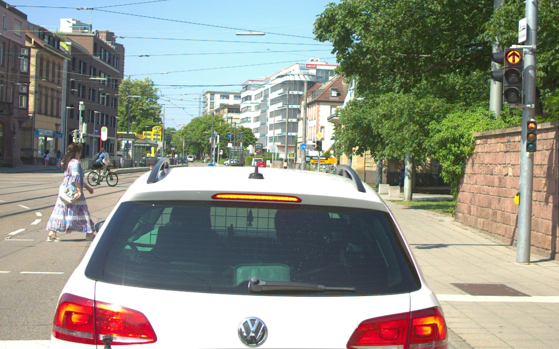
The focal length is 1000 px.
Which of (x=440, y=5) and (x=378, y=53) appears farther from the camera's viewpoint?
(x=378, y=53)

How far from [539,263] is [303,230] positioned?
11663 millimetres

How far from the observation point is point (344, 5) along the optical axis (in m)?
28.1

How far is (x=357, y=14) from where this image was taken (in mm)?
26149

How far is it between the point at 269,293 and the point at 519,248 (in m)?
14.3

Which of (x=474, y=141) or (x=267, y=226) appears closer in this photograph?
(x=267, y=226)

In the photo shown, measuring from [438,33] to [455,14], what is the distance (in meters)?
2.20

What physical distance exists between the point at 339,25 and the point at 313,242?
24.5 meters

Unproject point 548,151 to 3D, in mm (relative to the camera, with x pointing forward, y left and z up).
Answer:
(16332, -4426, 309)

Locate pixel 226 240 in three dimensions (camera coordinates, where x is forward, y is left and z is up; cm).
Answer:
(383, 20, -27)

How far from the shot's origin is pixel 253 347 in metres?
3.67

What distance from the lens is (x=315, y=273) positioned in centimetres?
373

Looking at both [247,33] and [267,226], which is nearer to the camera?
[267,226]

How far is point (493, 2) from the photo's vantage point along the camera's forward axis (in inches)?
1018

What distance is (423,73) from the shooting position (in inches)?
1127

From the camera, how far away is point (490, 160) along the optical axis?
20516mm

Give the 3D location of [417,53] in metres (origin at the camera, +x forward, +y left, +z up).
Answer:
(30.10, -4.22, 3.52)

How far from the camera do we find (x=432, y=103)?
3808 cm

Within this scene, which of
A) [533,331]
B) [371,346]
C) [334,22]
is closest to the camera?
[371,346]

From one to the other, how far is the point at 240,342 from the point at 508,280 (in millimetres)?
9505

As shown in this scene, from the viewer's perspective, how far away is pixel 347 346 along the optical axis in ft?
12.1

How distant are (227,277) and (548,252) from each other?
13.0m

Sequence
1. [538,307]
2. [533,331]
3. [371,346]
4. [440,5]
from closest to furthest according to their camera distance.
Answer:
1. [371,346]
2. [533,331]
3. [538,307]
4. [440,5]
